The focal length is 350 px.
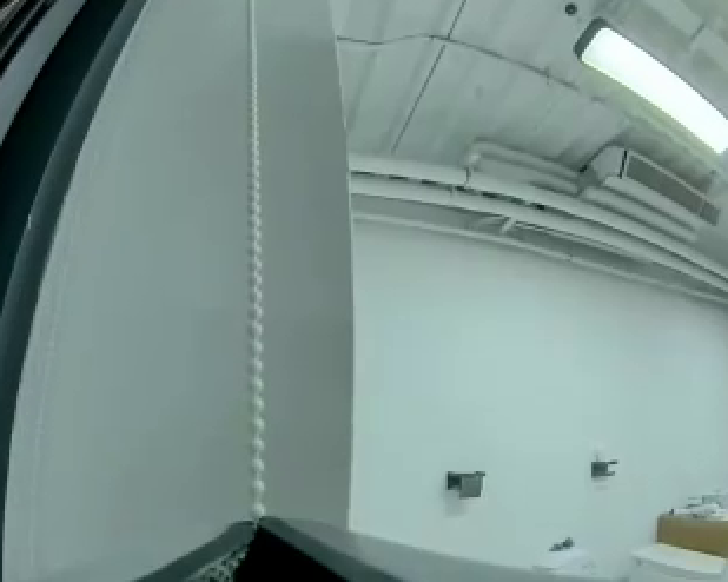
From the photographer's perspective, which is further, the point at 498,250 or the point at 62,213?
the point at 498,250

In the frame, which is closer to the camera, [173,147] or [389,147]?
[173,147]

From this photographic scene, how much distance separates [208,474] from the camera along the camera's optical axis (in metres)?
0.174

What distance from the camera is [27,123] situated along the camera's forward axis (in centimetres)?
18.7

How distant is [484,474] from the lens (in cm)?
170.4

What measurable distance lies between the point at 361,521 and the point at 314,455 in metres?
1.620

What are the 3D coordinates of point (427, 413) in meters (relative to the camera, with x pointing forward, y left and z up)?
(1.809, -0.345, -0.611)

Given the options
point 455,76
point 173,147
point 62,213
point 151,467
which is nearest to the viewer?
point 151,467

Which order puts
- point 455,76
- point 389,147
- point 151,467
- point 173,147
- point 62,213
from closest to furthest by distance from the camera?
point 151,467 < point 62,213 < point 173,147 < point 455,76 < point 389,147

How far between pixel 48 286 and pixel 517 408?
222.4 cm

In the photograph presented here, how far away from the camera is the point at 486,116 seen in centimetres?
191.9

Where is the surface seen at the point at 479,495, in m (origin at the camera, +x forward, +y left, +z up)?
(1.650, -0.630, -0.978)

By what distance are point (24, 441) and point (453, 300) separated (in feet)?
6.912

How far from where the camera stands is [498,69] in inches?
65.12

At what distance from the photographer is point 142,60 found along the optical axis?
0.290 metres

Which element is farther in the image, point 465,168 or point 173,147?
point 465,168

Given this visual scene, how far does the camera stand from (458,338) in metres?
2.037

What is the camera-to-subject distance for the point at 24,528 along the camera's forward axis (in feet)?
0.385

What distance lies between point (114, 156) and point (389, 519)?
5.932 feet

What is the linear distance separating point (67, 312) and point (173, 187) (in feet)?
0.403

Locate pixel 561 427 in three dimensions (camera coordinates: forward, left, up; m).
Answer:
(2.064, -1.231, -0.757)

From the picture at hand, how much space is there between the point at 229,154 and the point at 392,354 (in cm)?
167.1

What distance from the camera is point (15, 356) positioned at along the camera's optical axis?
0.146 m
